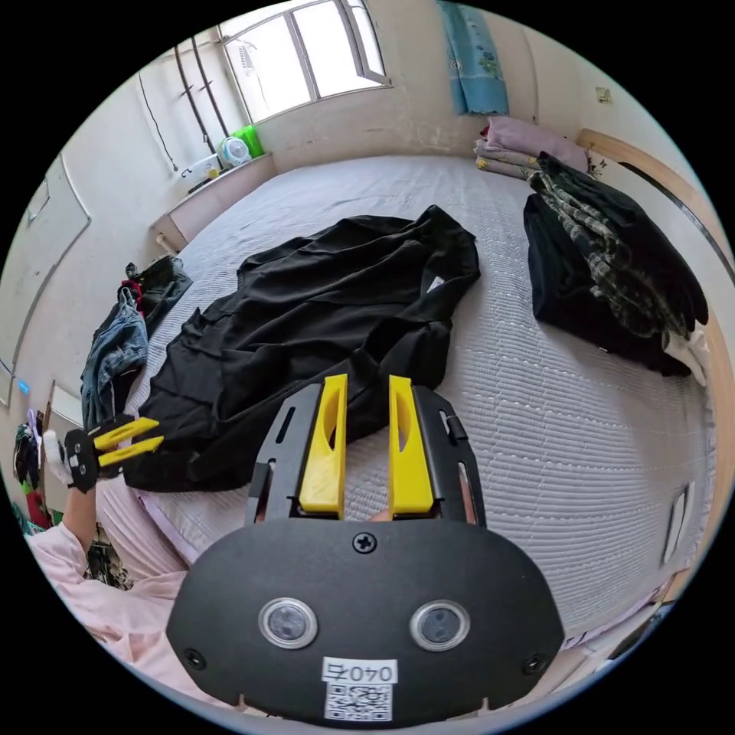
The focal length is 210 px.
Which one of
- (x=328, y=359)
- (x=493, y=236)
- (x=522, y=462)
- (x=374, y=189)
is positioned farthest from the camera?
(x=374, y=189)

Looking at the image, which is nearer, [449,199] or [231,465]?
[231,465]

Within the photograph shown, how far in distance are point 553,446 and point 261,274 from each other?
0.655 m

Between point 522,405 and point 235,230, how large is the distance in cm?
132.9

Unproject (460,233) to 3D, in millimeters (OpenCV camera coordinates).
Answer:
(226, -340, 419)

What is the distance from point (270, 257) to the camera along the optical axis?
1.786ft

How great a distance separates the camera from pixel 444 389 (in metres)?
0.295

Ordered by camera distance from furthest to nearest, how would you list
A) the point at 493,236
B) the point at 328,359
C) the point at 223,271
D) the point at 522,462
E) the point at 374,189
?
1. the point at 374,189
2. the point at 223,271
3. the point at 493,236
4. the point at 328,359
5. the point at 522,462

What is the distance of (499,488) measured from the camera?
221mm

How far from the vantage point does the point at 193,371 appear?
0.376 metres

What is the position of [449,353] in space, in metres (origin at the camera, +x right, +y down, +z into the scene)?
(0.130, -0.035, 0.321)

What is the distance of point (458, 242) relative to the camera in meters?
0.410

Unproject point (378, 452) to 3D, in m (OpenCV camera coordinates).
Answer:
(0.016, 0.100, 0.266)

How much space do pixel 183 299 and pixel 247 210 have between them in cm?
87.4

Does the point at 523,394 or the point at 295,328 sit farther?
the point at 295,328

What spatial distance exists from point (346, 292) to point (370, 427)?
26.0cm

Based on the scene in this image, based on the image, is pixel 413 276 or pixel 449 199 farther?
pixel 449 199

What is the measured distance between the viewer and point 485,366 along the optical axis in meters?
0.303

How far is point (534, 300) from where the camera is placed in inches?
13.22

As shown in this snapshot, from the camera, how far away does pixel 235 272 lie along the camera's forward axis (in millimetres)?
575

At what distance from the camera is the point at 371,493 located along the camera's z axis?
0.798 feet

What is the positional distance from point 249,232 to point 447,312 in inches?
37.46

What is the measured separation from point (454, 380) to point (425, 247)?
0.304 meters
